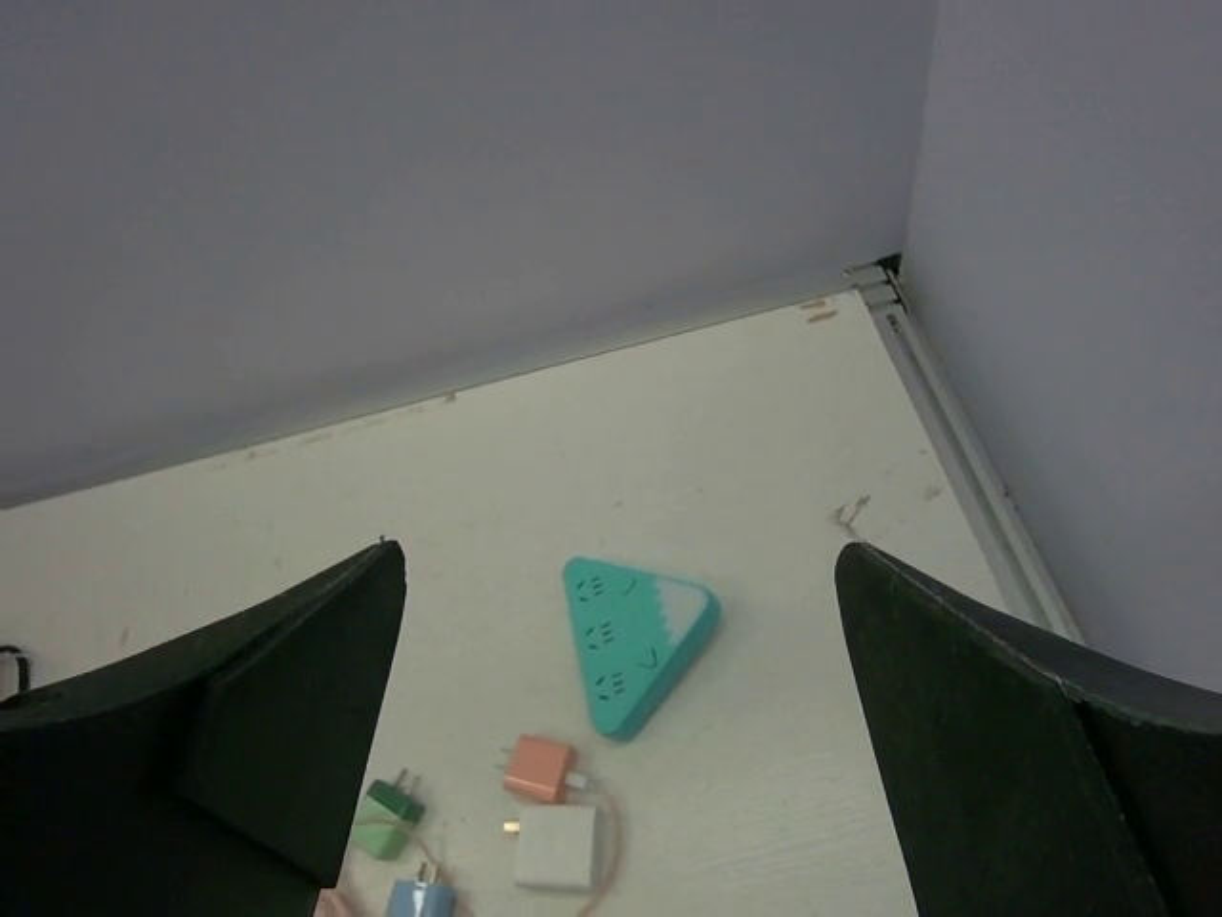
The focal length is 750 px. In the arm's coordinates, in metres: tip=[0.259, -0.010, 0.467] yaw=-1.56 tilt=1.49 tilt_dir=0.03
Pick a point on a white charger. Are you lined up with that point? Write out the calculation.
White charger: at (560, 849)
Going straight down, the gripper lands at: (762, 869)
Gap right in the image ~ -0.136 m
Gap up in the image ~ 0.012 m
Image right, in the arm's axes = (cos(yaw), sin(yaw)) = (cos(-1.56), sin(-1.56)) = (0.011, -1.000)
Image up, in the arm's axes = (-sin(yaw), cos(yaw)) = (1.000, 0.011)
Move = gap right * image right + gap up * image up = -0.136 * (0.011, -1.000) + 0.012 * (1.000, 0.011) = (0.011, 0.136) m
Target = tip + move = (0.259, -0.010) + (0.011, 0.136) = (0.270, 0.126) m
Length of the move = sqrt(0.011**2 + 0.136**2) = 0.136 m
Lined up (within 0.02 m)? 0.136 >= 0.02, so no
